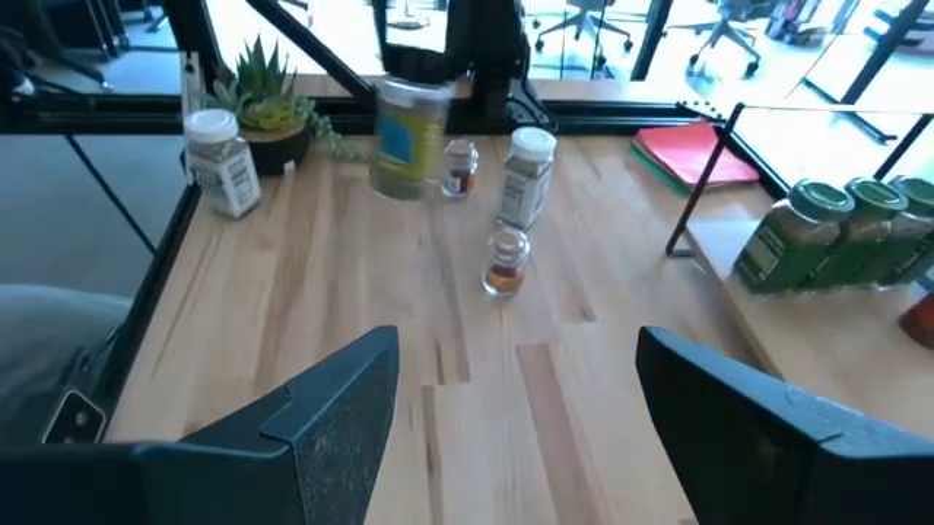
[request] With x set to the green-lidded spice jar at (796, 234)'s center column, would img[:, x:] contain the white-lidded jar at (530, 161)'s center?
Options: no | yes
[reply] no
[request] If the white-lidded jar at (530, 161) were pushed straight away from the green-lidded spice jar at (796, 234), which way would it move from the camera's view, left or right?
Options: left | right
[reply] left
